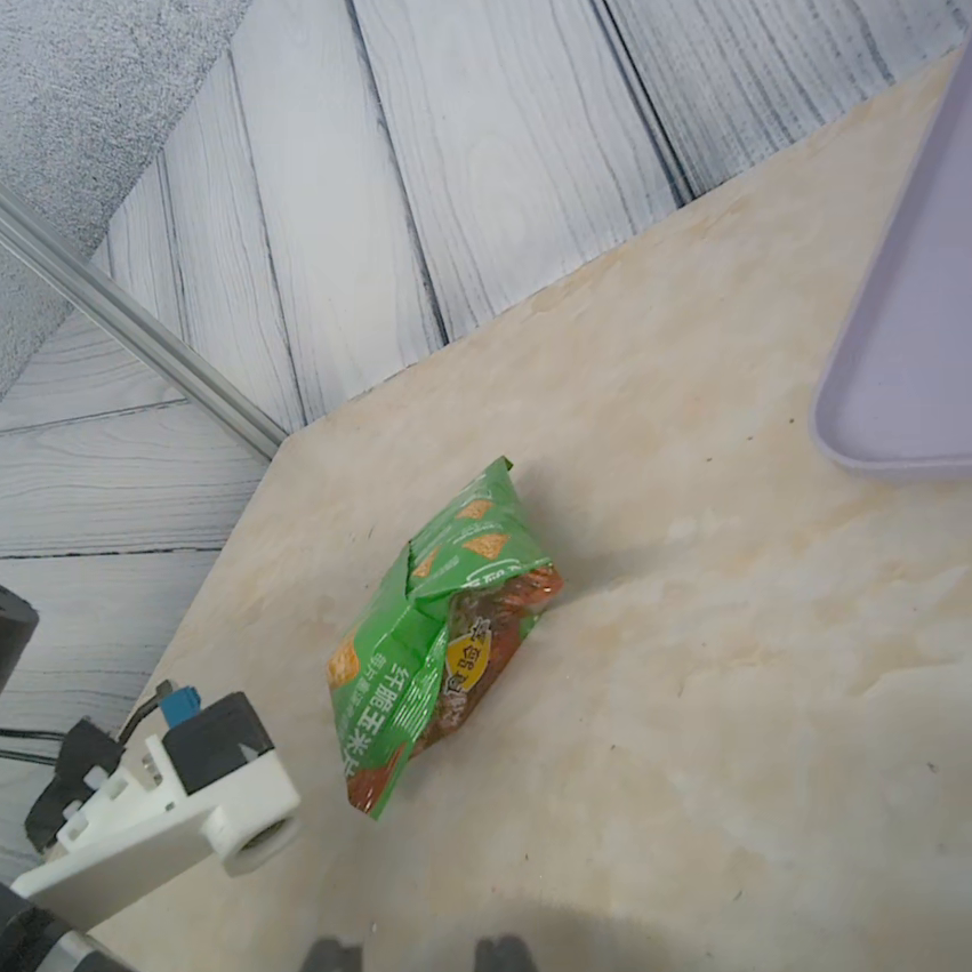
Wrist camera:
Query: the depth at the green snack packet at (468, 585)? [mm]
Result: 273 millimeters
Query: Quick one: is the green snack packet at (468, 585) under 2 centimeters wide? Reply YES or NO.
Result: NO
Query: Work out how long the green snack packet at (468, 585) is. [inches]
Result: 4.3 inches
